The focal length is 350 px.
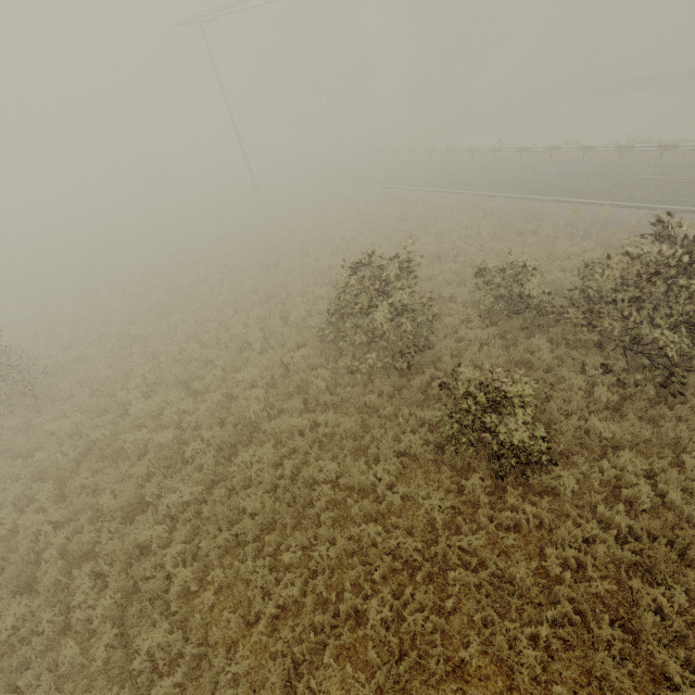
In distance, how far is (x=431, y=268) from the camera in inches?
541

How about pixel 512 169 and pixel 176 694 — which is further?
pixel 512 169

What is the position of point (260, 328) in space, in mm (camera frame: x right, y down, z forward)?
(-3347, -728, 13305)

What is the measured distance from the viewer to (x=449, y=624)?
551cm

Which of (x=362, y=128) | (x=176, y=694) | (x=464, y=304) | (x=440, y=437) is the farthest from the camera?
(x=362, y=128)

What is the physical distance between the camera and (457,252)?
48.8 feet

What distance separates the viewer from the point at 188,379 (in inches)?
443

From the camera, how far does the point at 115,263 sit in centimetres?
2241

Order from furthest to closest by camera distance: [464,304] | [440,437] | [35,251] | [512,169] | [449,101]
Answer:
[449,101], [35,251], [512,169], [464,304], [440,437]

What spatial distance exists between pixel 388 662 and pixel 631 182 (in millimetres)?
22200

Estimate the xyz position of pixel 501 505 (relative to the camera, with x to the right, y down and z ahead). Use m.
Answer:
(3.00, 3.09, 6.79)

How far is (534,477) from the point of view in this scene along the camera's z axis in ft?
21.0

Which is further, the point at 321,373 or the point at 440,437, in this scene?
the point at 321,373

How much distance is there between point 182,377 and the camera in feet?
36.5

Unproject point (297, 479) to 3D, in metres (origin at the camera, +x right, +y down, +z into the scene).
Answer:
(-1.11, 2.91, 7.67)

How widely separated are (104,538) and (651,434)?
1177cm

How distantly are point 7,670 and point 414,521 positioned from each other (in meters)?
7.28

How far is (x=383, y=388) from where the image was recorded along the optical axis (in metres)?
9.48

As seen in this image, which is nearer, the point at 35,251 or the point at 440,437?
the point at 440,437

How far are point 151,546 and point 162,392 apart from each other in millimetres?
4505

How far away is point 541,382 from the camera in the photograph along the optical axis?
26.9ft
